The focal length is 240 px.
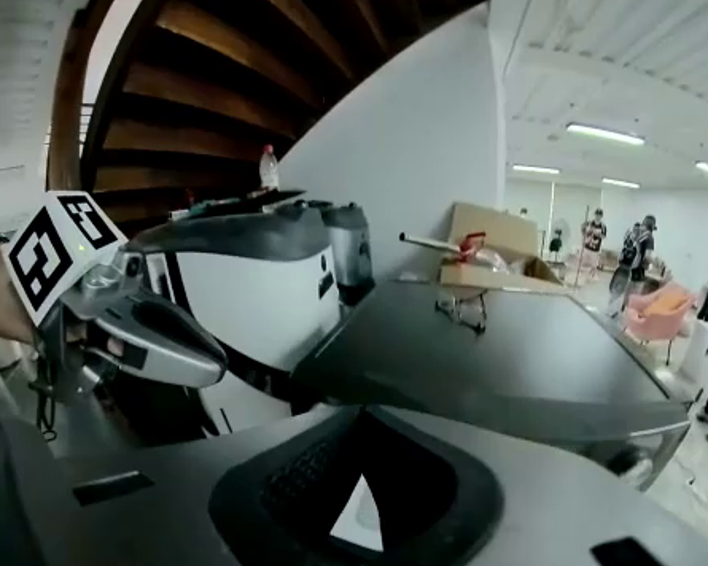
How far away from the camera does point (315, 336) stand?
68.5 centimetres

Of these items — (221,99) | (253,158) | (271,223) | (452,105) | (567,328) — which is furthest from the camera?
(253,158)

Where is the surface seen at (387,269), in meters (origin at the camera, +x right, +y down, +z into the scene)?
(0.241, -0.098, 1.722)

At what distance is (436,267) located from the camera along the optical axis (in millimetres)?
1609

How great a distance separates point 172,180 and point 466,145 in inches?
71.18

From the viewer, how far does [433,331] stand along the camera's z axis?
0.440 metres

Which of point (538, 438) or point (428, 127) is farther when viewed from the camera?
point (428, 127)

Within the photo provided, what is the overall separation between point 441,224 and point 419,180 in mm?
329

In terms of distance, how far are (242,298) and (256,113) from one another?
122.6 centimetres

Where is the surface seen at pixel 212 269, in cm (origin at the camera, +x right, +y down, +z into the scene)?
(-32.0, -3.1, 50.3)

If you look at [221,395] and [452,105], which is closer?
[221,395]

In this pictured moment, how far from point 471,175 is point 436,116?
0.435 meters

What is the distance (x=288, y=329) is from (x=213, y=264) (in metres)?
0.237

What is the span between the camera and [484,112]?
3.911 feet

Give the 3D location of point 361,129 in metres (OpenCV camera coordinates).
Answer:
(0.043, -1.013, 1.431)

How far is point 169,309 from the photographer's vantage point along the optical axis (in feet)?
0.640

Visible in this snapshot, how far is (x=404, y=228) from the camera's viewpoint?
5.230 ft

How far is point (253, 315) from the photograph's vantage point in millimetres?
542

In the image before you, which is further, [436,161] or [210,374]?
[436,161]

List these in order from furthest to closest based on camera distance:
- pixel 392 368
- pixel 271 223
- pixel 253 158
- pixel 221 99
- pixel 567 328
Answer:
pixel 253 158, pixel 221 99, pixel 271 223, pixel 567 328, pixel 392 368

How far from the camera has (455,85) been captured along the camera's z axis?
1.174m

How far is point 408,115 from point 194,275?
150.7 cm

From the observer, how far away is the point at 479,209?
1.371 m
